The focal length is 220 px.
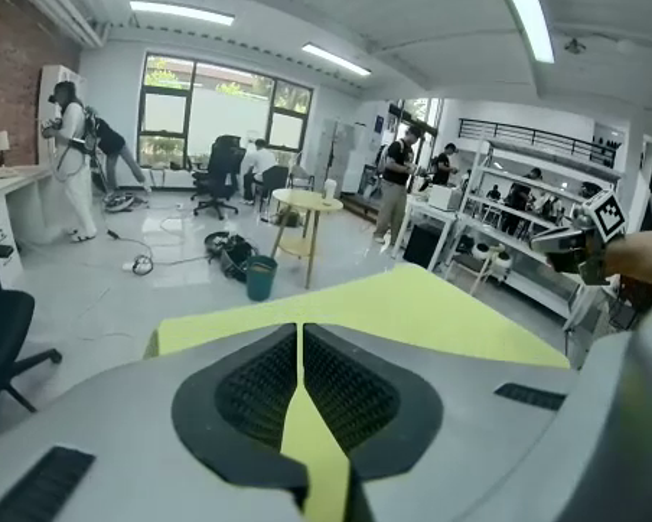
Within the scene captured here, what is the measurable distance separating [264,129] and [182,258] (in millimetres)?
5821

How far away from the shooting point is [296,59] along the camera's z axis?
16.688 ft

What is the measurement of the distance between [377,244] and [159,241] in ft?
13.702

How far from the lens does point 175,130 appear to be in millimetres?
4961

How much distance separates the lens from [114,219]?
307.1cm

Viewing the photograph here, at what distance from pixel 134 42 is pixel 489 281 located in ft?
35.040

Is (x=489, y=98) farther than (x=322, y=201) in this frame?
Yes

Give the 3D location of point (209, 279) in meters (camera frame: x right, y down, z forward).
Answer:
(-1.403, 0.256, 2.518)

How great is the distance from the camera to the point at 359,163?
814.9 cm

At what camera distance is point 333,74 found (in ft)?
19.641

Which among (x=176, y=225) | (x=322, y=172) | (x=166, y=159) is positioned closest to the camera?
(x=176, y=225)

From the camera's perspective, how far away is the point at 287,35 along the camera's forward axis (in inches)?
140.78

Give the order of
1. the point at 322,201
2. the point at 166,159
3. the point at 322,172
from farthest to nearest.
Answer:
the point at 322,172, the point at 166,159, the point at 322,201

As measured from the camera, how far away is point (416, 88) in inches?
211.84

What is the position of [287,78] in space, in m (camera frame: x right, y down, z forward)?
(-1.203, -5.961, 5.679)

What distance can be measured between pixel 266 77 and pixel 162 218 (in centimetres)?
568.2

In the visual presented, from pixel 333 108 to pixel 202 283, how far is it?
773.4 centimetres

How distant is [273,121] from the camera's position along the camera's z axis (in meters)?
6.512

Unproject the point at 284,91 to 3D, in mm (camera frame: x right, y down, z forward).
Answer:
(-1363, -5769, 6107)

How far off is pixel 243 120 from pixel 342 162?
12.630 ft

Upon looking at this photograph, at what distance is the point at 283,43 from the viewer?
159.59 inches

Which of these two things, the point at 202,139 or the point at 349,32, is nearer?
the point at 349,32
